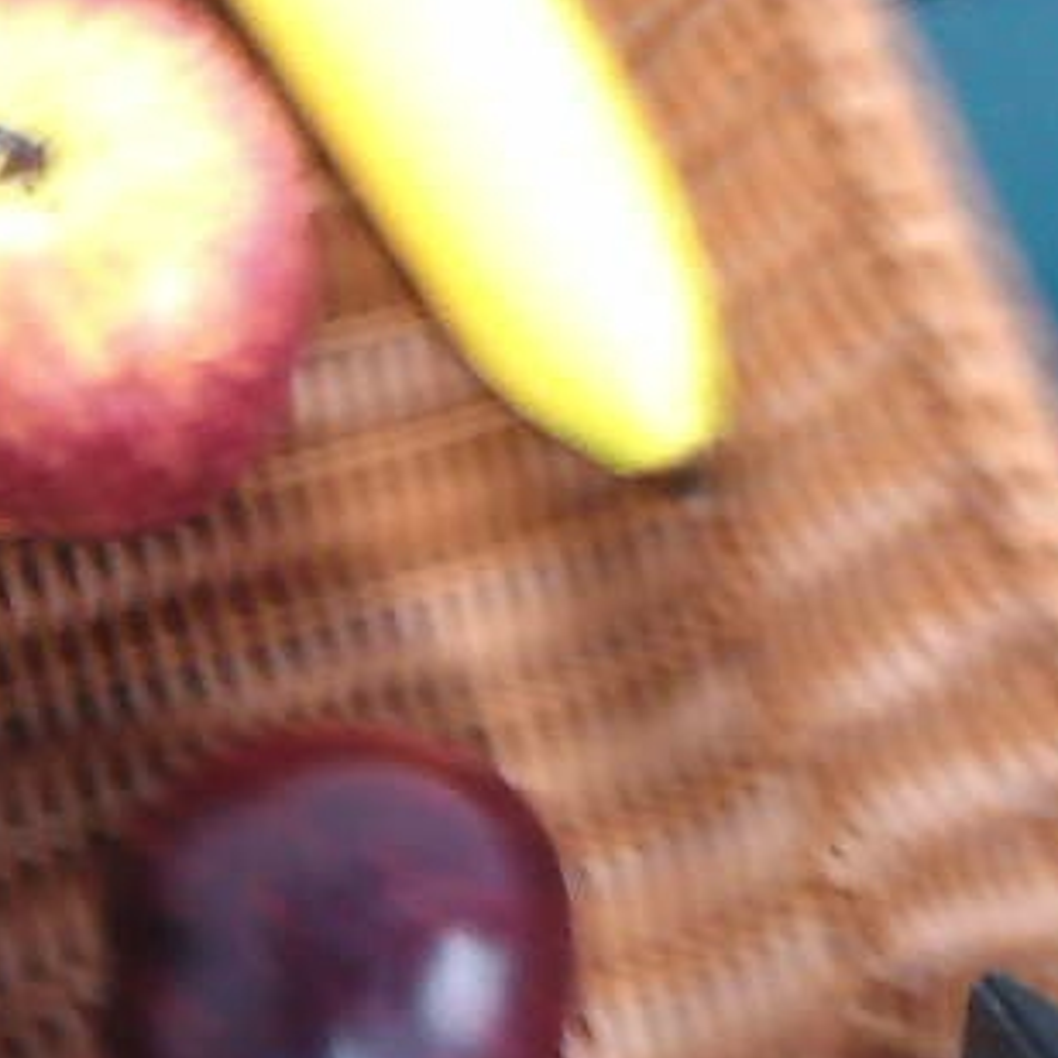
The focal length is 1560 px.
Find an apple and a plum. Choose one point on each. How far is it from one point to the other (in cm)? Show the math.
Apple: at (22, 242), depth ≈ 17.4 cm
Plum: at (341, 980), depth ≈ 17.1 cm
Difference in the image plane ≈ 8.9 cm
Depth difference = 17.4 - 17.1 = 0.3 cm
Total distance = sqrt(difference in the image plane^2 + depth difference^2) = sqrt(8.9^2 + 0.3^2) = 8.9 cm
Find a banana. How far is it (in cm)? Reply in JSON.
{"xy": [434, 121], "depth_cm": 21.5}
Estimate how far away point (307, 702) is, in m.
0.236
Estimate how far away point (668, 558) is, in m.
0.249
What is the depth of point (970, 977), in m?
0.222
